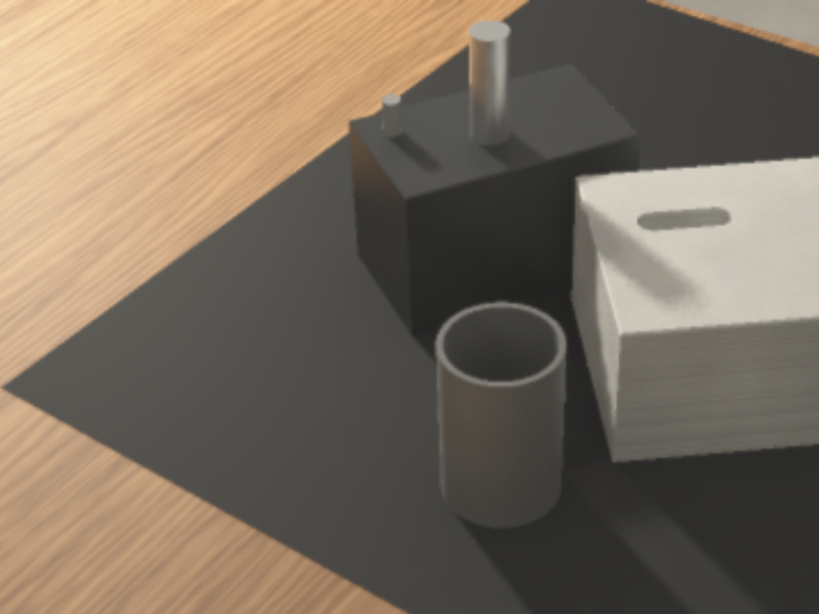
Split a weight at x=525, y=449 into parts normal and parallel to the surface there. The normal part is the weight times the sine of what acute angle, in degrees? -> 0
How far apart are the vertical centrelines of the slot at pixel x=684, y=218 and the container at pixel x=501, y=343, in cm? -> 7.3
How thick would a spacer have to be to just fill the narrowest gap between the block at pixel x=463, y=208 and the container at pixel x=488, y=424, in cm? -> 4.8
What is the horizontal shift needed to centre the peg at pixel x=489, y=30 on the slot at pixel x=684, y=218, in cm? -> 6.1
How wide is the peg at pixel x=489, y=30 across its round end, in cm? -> 1.1
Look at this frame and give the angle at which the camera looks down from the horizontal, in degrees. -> 39
